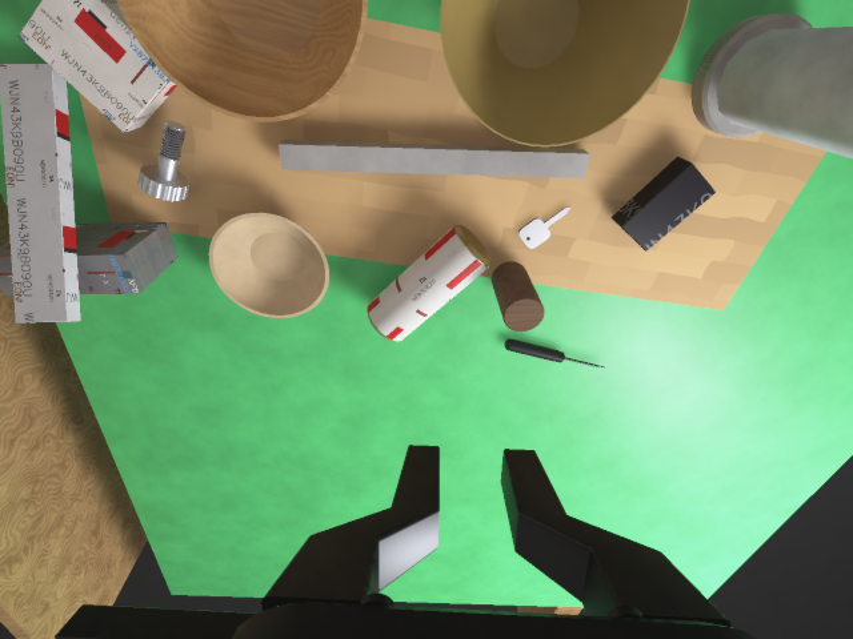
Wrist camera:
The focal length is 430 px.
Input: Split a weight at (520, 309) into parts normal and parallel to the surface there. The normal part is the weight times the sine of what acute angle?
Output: 90°
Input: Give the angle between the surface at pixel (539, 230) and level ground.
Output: 1°
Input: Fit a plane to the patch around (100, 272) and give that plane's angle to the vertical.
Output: 90°
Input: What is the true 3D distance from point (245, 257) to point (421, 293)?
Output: 18.7cm
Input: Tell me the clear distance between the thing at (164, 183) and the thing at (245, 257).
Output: 3.9cm
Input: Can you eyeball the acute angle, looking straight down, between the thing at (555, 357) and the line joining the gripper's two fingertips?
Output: 16°
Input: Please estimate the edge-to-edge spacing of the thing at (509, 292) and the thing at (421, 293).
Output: 2.1cm
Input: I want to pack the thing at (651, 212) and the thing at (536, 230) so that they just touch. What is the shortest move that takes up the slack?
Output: 4.4cm
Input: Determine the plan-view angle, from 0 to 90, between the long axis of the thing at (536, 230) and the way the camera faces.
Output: 52°
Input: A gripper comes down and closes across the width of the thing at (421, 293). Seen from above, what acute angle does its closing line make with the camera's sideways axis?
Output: 48°
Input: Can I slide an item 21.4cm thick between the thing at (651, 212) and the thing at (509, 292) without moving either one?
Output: no
